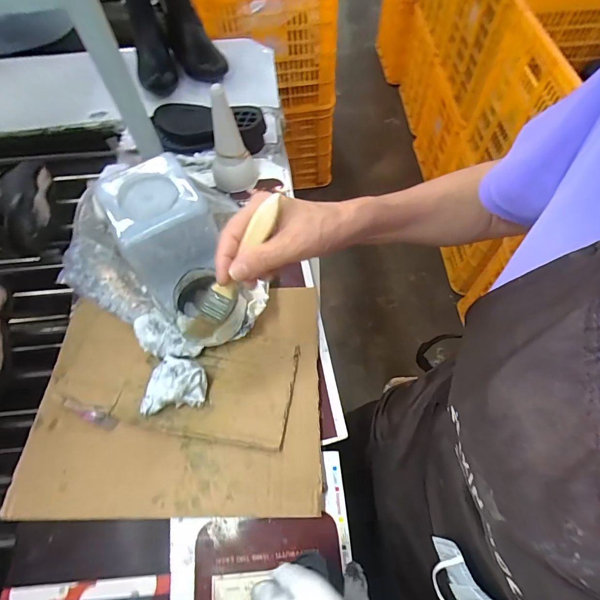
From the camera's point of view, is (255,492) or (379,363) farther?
(379,363)

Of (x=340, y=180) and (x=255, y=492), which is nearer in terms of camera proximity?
(x=255, y=492)

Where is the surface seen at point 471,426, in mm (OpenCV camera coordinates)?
(102, 76, 217)

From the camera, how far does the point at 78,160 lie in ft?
2.40

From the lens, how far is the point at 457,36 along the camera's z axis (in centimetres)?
125.3

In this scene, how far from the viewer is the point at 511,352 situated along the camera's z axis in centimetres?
20.8

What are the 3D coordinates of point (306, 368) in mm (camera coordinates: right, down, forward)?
(7, 80, 422)

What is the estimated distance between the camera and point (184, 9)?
87.7cm

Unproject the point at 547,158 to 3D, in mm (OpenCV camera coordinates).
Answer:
(181, -104, 266)

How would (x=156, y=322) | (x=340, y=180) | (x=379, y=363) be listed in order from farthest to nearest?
(x=340, y=180) → (x=379, y=363) → (x=156, y=322)

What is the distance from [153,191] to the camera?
0.39 meters

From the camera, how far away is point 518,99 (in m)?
0.88

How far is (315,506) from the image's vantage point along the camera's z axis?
35.1 cm

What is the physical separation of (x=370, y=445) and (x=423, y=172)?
4.971 ft

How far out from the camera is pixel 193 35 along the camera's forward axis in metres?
0.71

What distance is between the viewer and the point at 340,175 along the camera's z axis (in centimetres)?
165.4

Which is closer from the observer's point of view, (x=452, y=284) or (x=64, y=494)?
(x=64, y=494)

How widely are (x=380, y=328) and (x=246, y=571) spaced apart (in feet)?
3.41

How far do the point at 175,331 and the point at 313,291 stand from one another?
0.587 ft

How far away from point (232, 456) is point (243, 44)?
87.3 cm

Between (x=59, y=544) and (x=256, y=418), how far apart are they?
0.23 metres

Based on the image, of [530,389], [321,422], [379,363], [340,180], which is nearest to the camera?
[530,389]

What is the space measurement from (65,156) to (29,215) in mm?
246
